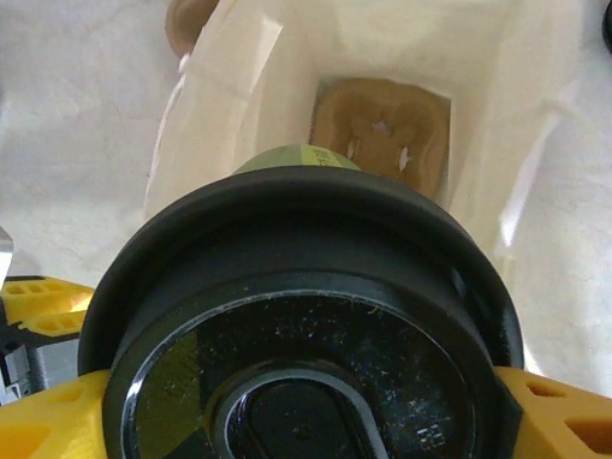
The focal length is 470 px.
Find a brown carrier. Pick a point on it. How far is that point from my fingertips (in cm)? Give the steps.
Where the fingertips would meet: pixel (306, 398), depth: about 9.3 cm
Brown carrier: pixel (382, 136), depth: about 39.9 cm
Forward = object depth - fingertip depth = 39.9 - 9.3 = 30.6 cm
Right of the fingertips: about 7.0 cm
Down from the fingertips: about -10.6 cm
Straight-line distance = sqrt(forward^2 + right^2 + down^2) = sqrt(30.6^2 + 7.0^2 + (-10.6)^2) = 33.1 cm
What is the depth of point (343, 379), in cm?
7.5
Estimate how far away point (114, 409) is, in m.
0.076
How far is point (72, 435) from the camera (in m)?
0.069
